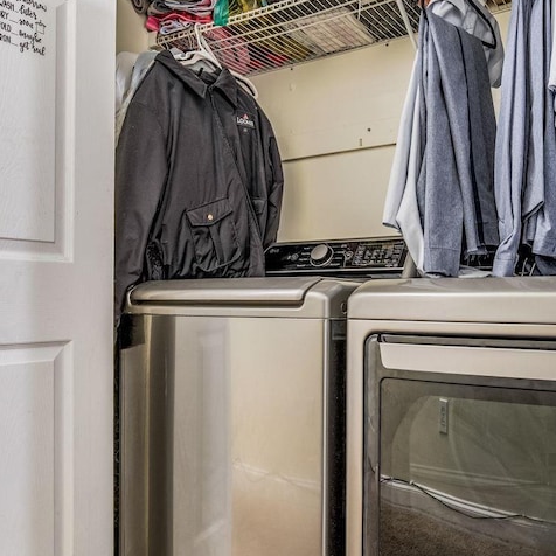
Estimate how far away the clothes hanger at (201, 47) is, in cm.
187.2
